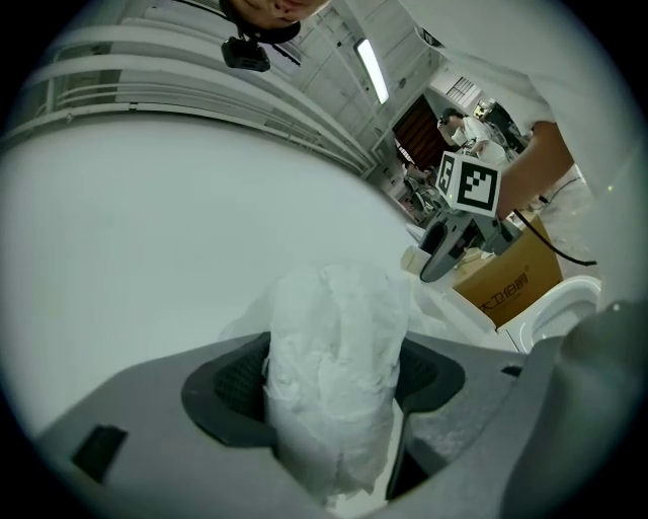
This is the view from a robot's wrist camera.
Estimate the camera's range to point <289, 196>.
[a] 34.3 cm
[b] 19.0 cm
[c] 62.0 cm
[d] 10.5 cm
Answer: c
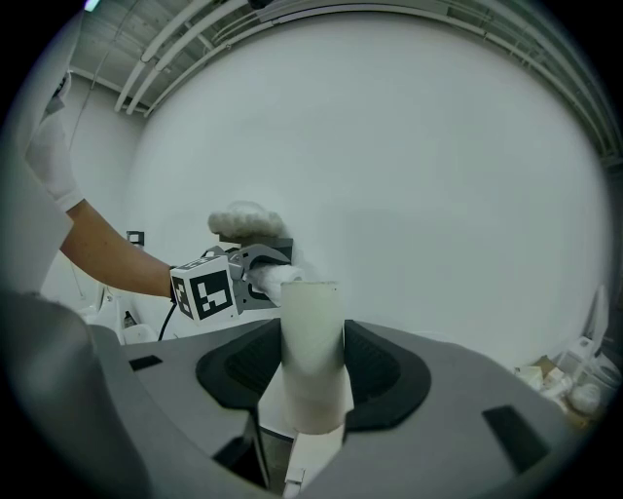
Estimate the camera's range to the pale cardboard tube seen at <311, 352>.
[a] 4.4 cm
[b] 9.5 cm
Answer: b
